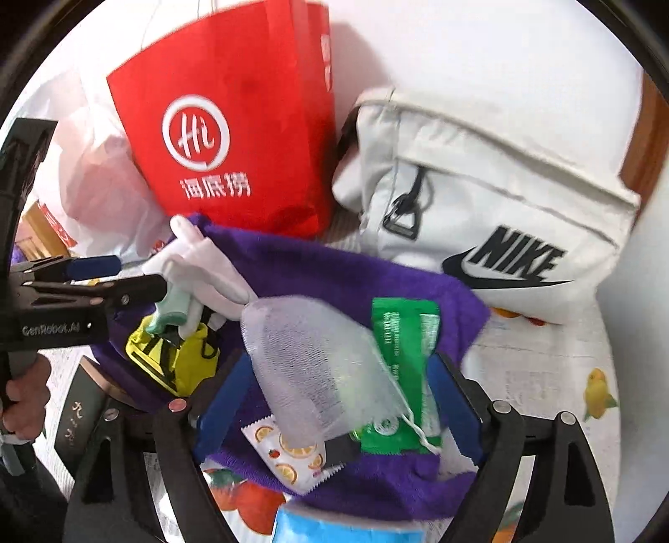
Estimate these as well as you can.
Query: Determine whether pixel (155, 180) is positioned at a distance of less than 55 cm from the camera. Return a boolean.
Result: True
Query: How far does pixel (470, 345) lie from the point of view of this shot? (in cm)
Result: 20.6
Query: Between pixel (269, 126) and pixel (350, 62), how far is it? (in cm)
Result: 14.4
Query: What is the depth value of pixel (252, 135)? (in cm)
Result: 19.3
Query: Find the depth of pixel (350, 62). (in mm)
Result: 217
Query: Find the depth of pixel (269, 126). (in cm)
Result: 18.7
